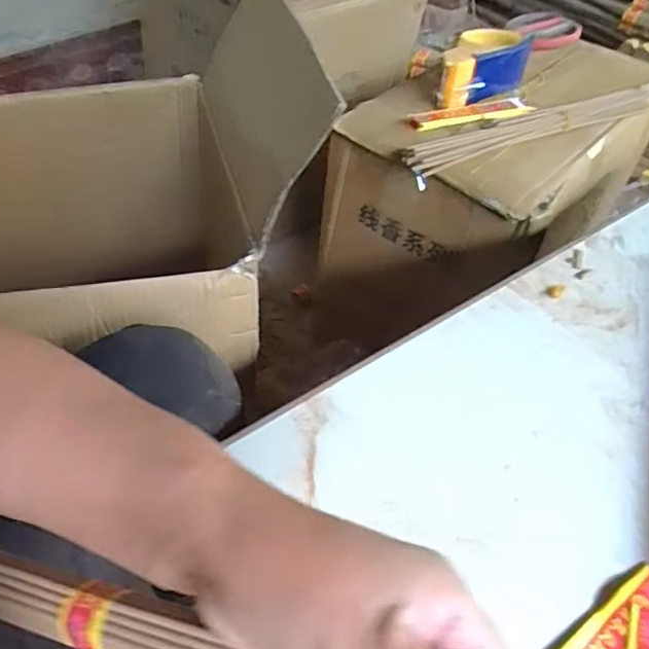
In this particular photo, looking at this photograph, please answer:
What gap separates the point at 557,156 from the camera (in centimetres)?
74.7

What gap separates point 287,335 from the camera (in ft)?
3.462

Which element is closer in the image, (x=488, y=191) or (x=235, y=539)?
(x=235, y=539)

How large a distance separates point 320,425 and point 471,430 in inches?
4.13

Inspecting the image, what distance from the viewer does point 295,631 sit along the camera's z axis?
0.592 feet

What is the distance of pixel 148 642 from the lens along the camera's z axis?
226 mm

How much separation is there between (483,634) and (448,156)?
23.05 inches

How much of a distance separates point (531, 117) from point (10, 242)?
677 millimetres

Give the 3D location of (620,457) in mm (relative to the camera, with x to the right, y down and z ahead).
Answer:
(197, 90, 462)

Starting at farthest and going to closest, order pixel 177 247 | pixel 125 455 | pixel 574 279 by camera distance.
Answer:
1. pixel 177 247
2. pixel 574 279
3. pixel 125 455

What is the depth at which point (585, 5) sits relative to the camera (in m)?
1.717

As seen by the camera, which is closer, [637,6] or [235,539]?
[235,539]

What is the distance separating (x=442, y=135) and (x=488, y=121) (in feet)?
0.227

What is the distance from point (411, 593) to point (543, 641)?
0.745ft

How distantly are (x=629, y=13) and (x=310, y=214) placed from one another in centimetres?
69.3

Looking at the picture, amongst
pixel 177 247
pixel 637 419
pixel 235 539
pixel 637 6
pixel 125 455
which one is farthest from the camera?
pixel 637 6

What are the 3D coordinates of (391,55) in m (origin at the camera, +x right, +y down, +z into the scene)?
(0.100, -0.435, 1.011)

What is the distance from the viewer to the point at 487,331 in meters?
0.518

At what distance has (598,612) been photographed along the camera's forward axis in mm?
388

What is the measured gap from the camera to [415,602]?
191mm

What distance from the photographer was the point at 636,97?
83.0 cm

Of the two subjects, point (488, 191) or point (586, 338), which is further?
point (488, 191)

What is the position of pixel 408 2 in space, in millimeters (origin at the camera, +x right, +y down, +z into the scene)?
(122, -498, 972)
